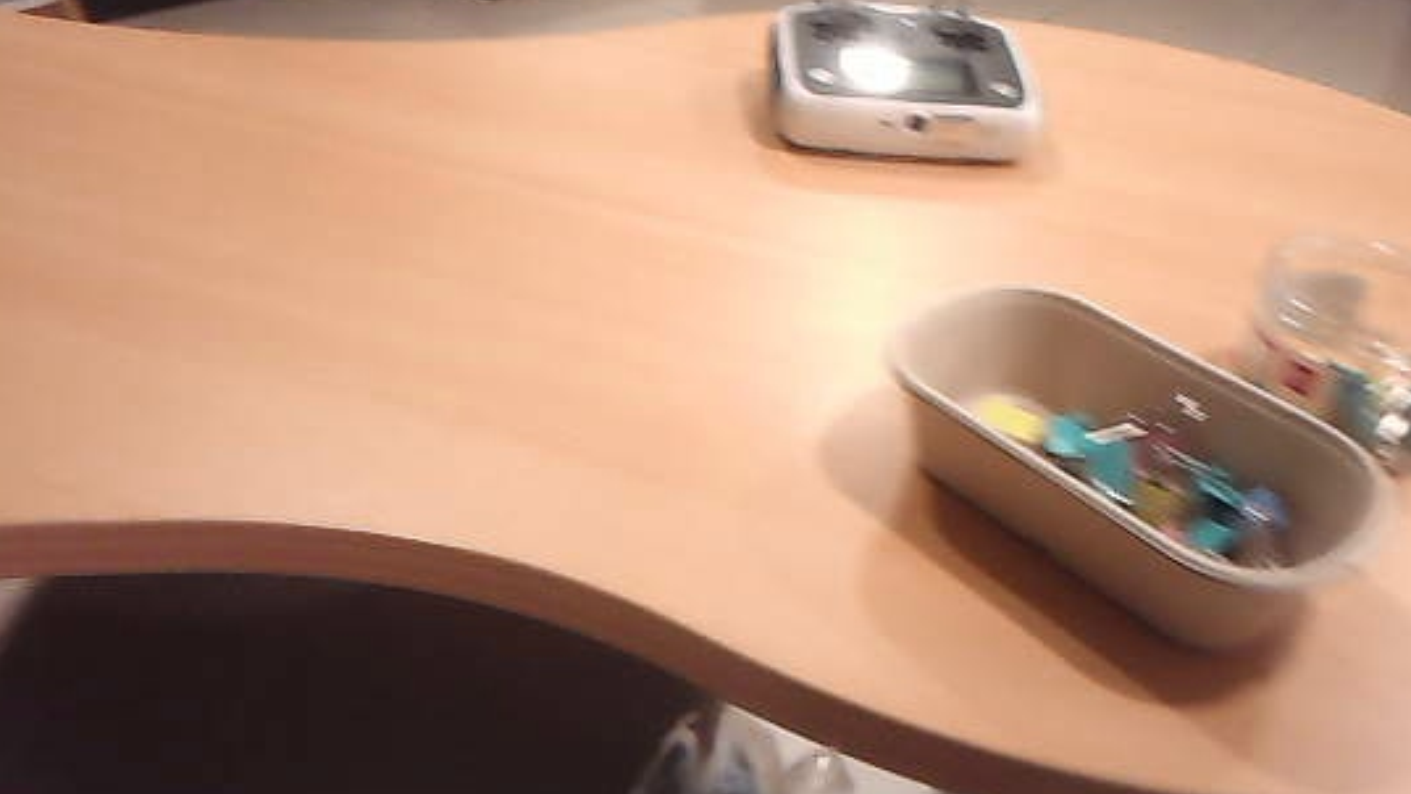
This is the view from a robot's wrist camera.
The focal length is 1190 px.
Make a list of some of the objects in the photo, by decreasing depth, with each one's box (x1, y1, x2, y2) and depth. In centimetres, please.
beige loaf pan: [891, 287, 1393, 649], 51.7 cm
small colorful candy: [972, 394, 1048, 447], 49.6 cm
small colorful candy: [1043, 413, 1096, 465], 48.6 cm
small colorful candy: [1135, 423, 1182, 481], 46.8 cm
small colorful candy: [1083, 421, 1146, 505], 46.6 cm
small colorful candy: [1193, 468, 1243, 528], 45.0 cm
small colorful candy: [1132, 473, 1193, 528], 44.5 cm
small colorful candy: [1235, 486, 1290, 568], 44.4 cm
small colorful candy: [1188, 515, 1240, 555], 44.0 cm

